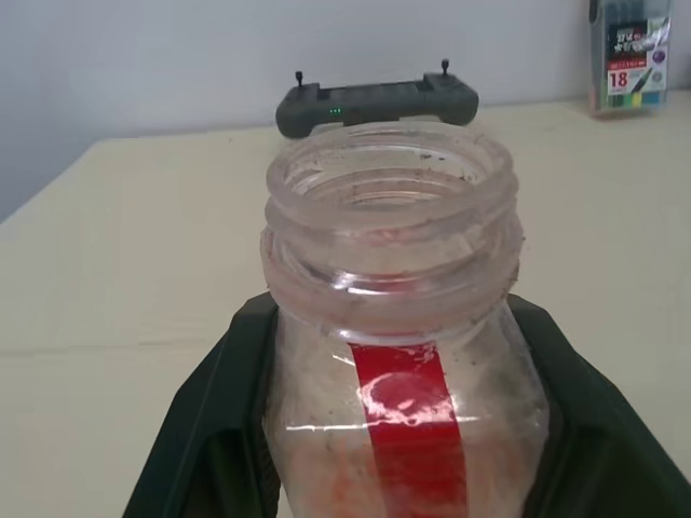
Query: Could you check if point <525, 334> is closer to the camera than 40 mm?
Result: nope
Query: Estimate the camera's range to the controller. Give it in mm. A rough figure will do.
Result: 454 mm
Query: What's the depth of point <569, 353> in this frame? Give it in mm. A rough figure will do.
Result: 68 mm
